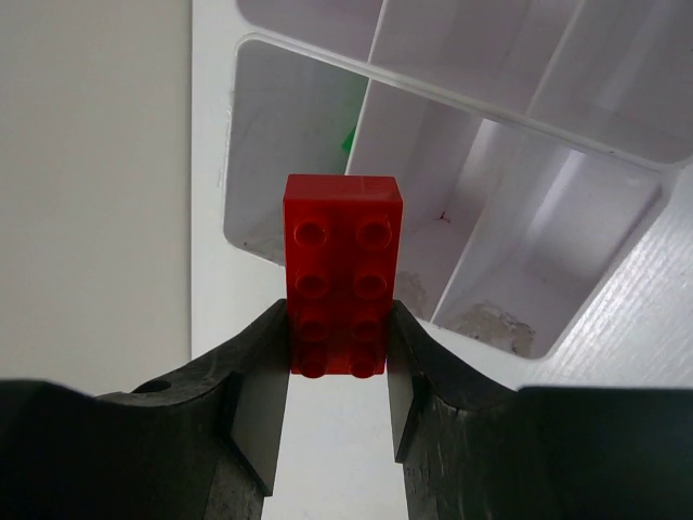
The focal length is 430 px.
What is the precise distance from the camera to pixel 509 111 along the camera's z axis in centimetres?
13.7

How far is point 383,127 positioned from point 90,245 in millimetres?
372

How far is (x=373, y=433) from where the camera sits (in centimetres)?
39.6

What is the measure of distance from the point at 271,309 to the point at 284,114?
96 millimetres

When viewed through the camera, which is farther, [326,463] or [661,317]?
[326,463]

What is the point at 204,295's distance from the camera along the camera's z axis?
0.532m

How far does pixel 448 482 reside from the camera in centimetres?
6.1

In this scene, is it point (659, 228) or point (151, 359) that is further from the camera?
point (151, 359)

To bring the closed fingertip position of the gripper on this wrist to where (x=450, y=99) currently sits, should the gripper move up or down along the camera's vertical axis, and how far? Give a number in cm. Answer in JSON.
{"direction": "up", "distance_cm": 7.1}

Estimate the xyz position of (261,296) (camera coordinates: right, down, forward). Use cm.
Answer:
(-10.0, 4.1, 44.7)

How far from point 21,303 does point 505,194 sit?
0.439 m

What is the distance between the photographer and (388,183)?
0.123 meters

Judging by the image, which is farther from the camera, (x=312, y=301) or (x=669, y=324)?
(x=669, y=324)

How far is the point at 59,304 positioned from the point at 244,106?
373mm

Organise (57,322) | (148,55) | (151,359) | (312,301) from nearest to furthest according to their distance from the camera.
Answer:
(312,301), (148,55), (57,322), (151,359)

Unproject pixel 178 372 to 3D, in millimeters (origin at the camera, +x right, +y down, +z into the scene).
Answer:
(-36, 23, 85)

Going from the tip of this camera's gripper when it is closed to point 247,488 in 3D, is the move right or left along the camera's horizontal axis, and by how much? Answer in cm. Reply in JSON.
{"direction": "left", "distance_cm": 1.7}

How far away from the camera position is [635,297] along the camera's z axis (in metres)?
0.216

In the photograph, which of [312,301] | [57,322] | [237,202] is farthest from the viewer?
[57,322]

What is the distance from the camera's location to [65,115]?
0.342m

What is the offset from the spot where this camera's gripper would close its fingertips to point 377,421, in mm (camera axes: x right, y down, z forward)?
(25, 131, 237)

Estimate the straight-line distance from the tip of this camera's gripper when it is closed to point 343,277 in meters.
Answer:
0.029

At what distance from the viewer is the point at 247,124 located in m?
0.176

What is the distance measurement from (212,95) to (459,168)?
10.26 inches

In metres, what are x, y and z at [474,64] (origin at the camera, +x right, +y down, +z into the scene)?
(0.055, -0.089, 0.194)

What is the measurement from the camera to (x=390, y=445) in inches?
15.18

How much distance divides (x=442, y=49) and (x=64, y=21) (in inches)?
11.94
